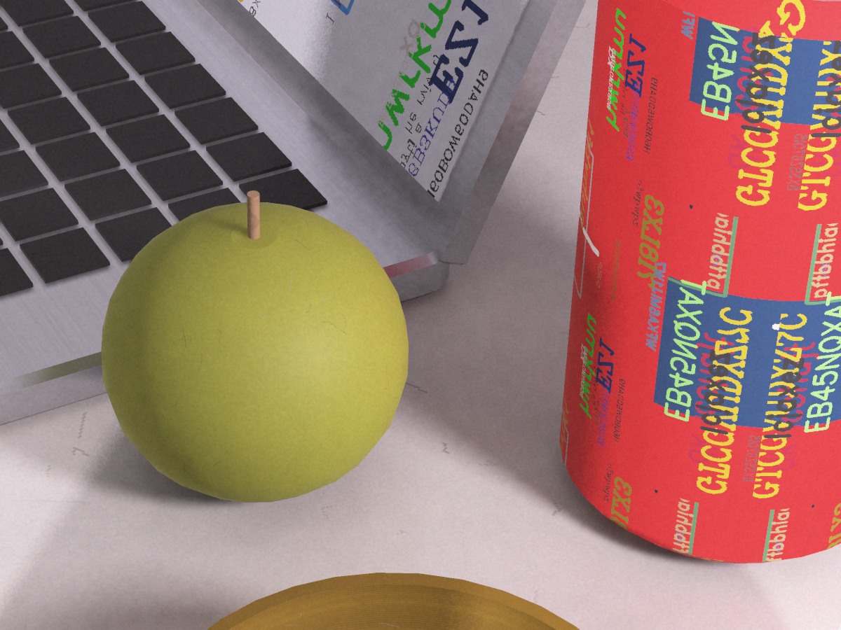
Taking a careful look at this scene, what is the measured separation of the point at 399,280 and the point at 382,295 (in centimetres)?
7.1

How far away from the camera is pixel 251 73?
0.605 metres

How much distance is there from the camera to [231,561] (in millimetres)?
472

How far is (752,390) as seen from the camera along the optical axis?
44.1 cm

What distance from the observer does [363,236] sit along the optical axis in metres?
0.546

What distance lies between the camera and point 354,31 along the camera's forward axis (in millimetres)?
575

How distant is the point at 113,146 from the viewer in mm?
575

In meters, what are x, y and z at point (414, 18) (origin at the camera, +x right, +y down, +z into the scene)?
(-0.001, -0.072, 0.556)

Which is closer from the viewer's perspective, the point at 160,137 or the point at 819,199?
the point at 819,199

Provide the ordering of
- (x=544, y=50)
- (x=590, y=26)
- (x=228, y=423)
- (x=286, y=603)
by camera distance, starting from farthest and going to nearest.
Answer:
(x=590, y=26) → (x=544, y=50) → (x=228, y=423) → (x=286, y=603)

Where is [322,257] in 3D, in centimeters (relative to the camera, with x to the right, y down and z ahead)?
(-2.0, -1.2, 46.1)

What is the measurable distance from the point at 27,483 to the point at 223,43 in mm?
172

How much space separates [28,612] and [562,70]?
9.77 inches

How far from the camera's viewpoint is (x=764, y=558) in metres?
0.467

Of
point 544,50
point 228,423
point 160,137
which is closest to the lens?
point 228,423

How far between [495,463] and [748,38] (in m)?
0.136

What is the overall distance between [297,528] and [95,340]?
0.222ft

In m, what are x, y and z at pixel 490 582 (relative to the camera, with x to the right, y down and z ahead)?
(0.014, 0.055, 0.469)

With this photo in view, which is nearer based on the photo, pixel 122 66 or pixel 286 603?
pixel 286 603

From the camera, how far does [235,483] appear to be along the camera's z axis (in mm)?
462

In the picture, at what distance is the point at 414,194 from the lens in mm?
551

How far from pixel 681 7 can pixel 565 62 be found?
0.779 feet
